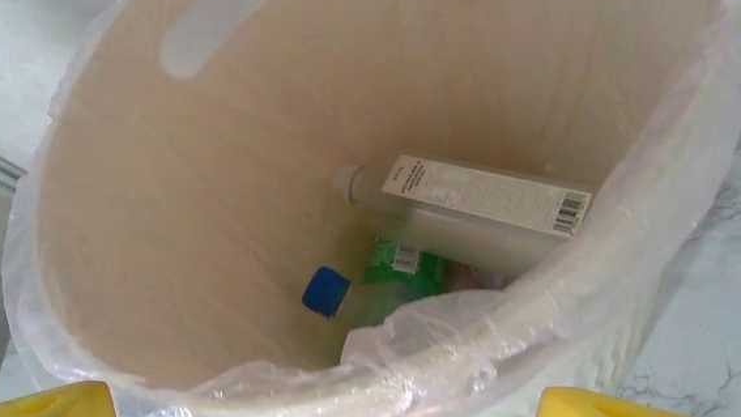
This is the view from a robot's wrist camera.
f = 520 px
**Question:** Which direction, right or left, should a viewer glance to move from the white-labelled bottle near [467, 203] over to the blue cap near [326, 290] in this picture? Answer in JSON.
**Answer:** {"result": "left"}

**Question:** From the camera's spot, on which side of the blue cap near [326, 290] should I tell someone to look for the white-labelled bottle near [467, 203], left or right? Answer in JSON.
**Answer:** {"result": "right"}

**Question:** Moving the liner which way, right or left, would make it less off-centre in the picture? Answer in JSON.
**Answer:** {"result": "left"}

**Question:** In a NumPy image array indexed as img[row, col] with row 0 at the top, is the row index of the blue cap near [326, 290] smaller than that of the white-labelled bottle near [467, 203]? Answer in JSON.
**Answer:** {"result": "no"}

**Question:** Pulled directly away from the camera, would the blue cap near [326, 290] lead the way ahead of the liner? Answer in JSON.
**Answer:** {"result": "yes"}

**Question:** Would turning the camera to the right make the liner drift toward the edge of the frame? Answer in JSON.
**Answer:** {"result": "no"}

